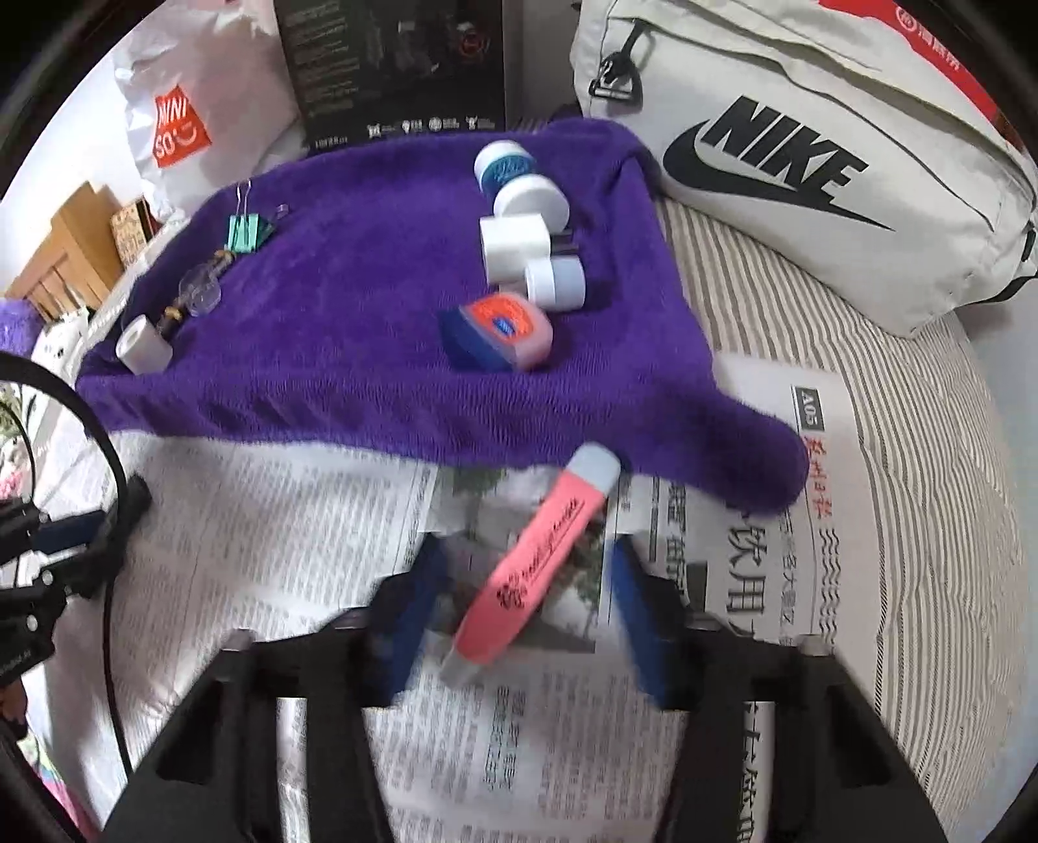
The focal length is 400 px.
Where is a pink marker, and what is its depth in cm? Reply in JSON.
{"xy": [517, 587], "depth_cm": 11.0}
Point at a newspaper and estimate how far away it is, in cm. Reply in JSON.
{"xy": [268, 539], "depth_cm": 12.5}
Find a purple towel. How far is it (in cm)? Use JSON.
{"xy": [322, 340], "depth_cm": 16.2}
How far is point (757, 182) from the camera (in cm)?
16.8
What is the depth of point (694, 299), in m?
0.180
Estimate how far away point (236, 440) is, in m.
0.143
